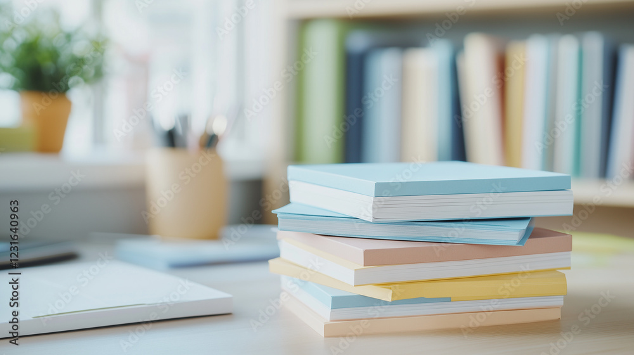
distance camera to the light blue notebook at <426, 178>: 65.8 centimetres
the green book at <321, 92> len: 21.0 centimetres
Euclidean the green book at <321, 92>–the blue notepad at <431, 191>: 67.7 centimetres
